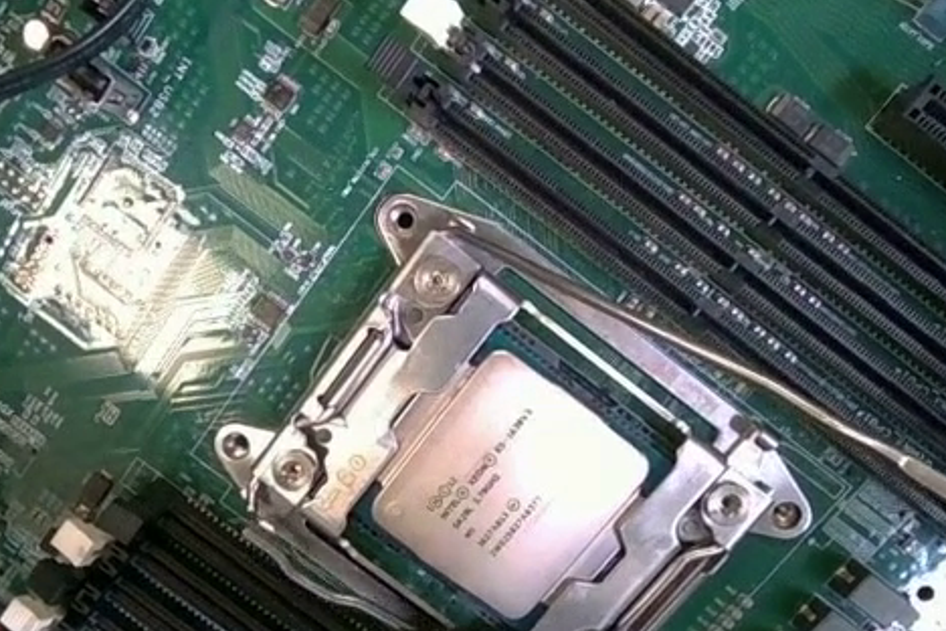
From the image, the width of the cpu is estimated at 0.038 metres.
